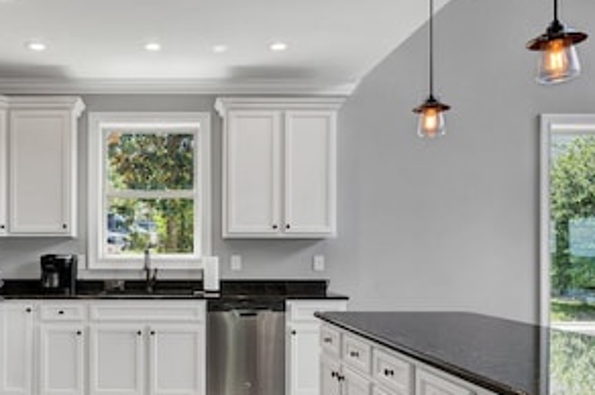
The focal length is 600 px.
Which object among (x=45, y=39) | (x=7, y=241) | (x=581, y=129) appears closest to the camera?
(x=45, y=39)

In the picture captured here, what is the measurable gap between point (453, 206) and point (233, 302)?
218 cm

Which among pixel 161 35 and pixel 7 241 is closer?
pixel 161 35

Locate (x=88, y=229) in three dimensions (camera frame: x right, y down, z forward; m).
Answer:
(-1.80, 0.27, 4.92)

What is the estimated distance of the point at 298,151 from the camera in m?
4.99

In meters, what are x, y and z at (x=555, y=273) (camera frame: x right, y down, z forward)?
(2.17, 0.70, 5.80)

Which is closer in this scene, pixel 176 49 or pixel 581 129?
pixel 176 49

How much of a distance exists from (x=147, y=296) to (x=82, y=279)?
860 millimetres

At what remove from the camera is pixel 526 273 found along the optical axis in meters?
5.68

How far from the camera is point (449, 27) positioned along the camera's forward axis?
574 centimetres

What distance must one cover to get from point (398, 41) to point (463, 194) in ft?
5.79

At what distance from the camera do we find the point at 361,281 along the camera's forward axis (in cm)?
540

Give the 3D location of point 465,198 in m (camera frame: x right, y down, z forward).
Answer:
(1.38, 0.04, 5.62)

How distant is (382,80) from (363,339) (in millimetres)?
3339

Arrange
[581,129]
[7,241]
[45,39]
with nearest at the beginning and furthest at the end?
[45,39], [7,241], [581,129]

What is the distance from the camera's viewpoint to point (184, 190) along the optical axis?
5.21m

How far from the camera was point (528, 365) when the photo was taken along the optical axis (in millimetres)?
1938

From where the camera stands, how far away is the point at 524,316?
5.65 metres

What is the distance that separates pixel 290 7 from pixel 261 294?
2309mm

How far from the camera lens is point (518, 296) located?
5.67 metres

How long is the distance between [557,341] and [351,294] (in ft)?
9.69

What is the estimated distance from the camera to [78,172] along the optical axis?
16.3 feet

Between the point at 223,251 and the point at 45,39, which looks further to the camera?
the point at 223,251
